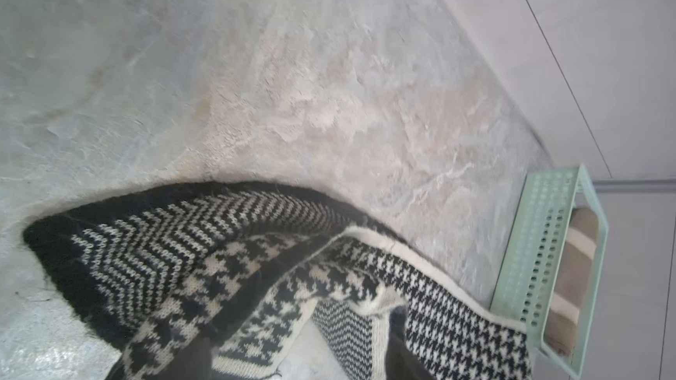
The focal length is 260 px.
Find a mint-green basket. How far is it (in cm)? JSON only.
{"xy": [559, 191], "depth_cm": 49.6}
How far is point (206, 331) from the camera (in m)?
0.159
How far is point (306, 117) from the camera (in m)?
0.281
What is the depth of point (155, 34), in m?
0.210
